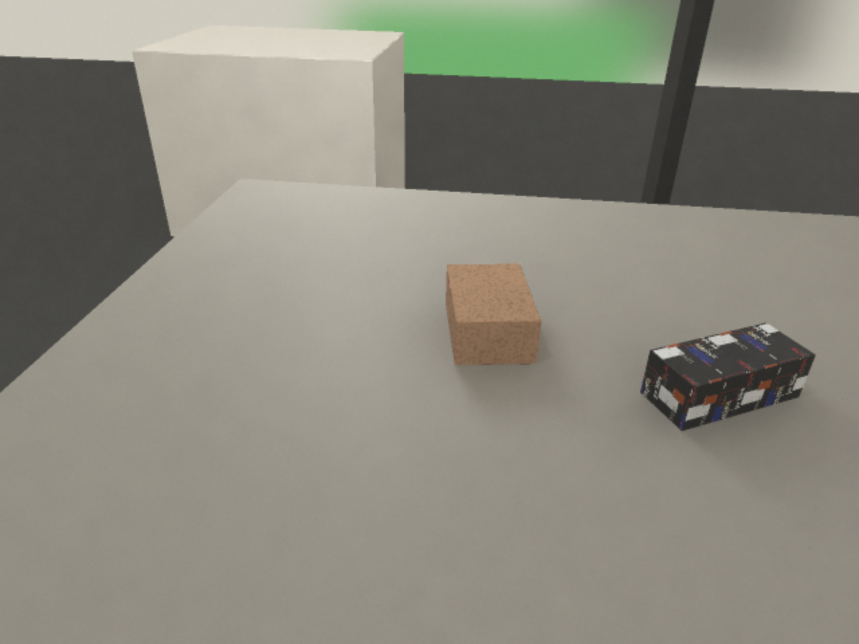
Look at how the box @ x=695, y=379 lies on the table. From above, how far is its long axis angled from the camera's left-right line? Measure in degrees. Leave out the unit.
21

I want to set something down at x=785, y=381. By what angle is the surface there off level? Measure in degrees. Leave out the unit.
90

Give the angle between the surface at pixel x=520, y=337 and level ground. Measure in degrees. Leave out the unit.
90

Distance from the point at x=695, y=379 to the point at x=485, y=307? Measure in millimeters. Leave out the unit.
213

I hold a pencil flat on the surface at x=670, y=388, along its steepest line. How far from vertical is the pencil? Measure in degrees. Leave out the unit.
0

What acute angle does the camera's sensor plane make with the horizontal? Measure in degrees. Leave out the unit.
58

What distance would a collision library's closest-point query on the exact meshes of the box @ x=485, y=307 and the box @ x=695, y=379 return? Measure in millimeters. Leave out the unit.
107

